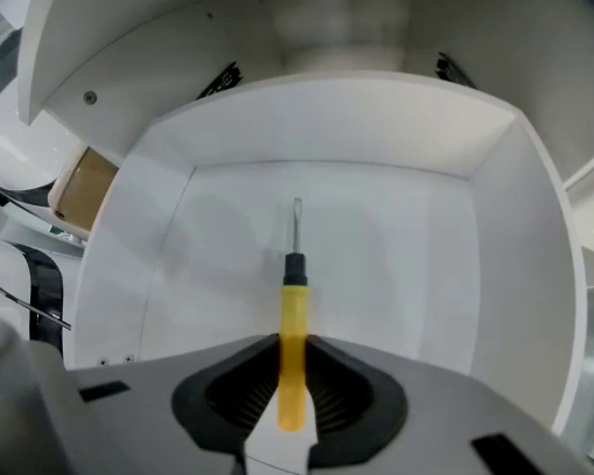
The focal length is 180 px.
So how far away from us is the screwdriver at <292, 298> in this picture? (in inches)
4.2 in

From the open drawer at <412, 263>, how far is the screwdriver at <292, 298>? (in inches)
3.7 in

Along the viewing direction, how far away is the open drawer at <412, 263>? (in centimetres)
12.1 cm

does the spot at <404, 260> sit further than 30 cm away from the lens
No

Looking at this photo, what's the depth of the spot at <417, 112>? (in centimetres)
9.7 cm

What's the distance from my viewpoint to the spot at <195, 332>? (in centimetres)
13.4 cm

